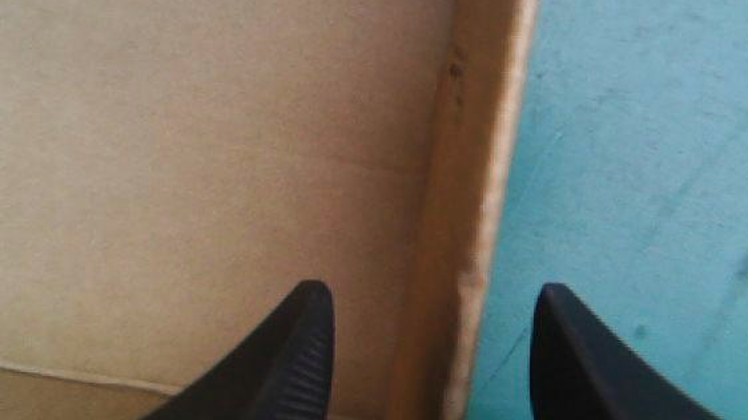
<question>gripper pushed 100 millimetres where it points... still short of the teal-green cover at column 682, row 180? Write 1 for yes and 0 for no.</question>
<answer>0</answer>
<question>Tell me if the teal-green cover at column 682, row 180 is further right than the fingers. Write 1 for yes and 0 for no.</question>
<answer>1</answer>
